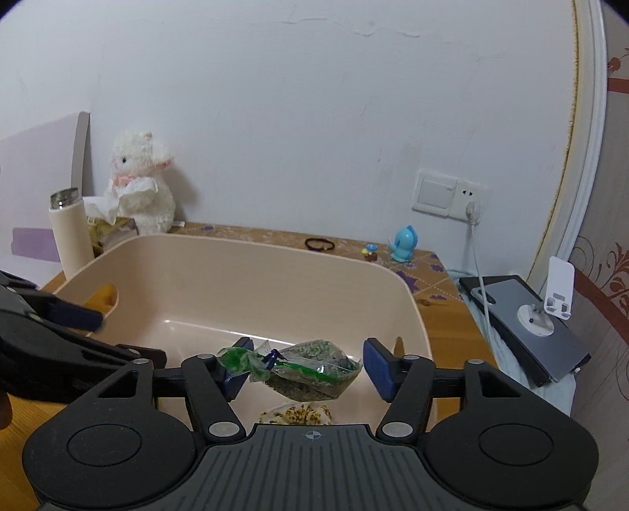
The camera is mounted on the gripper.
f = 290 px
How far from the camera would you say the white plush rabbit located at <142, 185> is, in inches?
About 18.3 inches.
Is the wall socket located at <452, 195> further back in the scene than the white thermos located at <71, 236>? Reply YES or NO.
YES
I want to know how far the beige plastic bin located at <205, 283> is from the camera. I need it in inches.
12.3 inches or so.
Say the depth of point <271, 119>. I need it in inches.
It's roughly 20.1 inches from the lens.
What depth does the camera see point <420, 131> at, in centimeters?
Maybe 50.6 centimeters.
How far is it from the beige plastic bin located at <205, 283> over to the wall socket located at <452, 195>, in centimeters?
My estimate is 52.1 centimeters.
